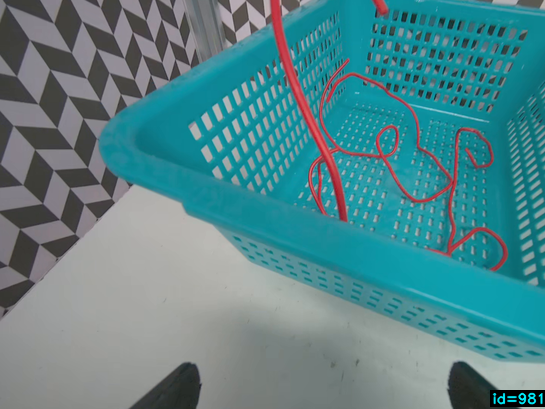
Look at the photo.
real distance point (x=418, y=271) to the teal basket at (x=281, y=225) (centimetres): 5
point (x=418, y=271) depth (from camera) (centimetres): 8
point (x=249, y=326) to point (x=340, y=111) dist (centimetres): 30
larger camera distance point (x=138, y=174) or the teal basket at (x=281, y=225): point (x=138, y=174)
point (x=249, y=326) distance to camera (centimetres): 19
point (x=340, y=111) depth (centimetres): 37
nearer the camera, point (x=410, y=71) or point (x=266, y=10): point (x=410, y=71)
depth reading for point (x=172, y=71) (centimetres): 42
